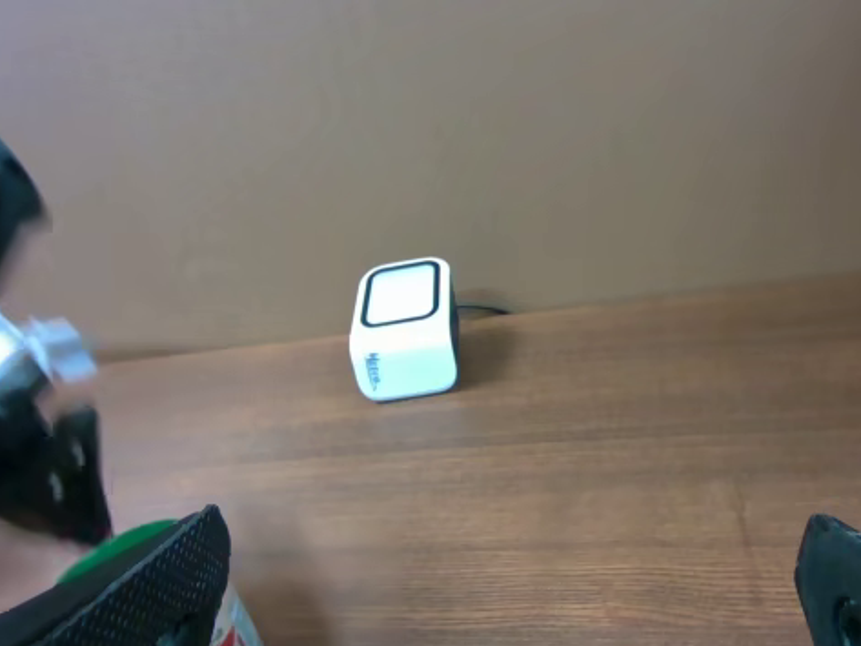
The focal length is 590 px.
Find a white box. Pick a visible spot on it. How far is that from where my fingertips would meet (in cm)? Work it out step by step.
Where the fingertips would meet: at (511, 542), depth ≈ 9.5 cm
White box: at (406, 328), depth ≈ 50.6 cm
Ahead = object depth - fingertip depth = 50.6 - 9.5 = 41.1 cm
Right of the fingertips ≈ -9.1 cm
Down from the fingertips ≈ -3.2 cm
Total distance = √(ahead² + right² + down²) = √(41.1² + (-9.1)² + (-3.2)²) = 42.2 cm
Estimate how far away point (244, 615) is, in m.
0.30
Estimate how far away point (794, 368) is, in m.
0.46
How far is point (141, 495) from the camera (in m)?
0.46
